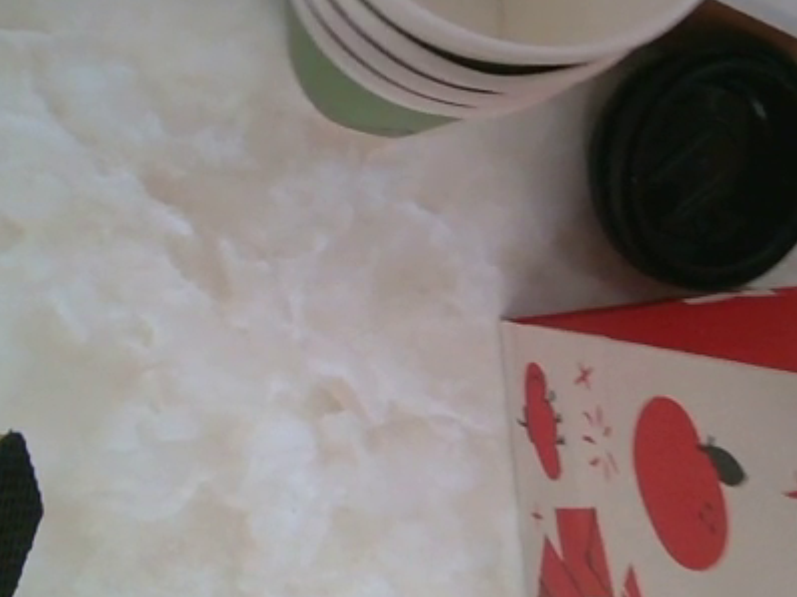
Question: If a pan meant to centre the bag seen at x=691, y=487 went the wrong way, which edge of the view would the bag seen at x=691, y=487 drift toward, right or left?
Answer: Right.

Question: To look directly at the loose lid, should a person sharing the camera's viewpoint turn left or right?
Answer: Right.

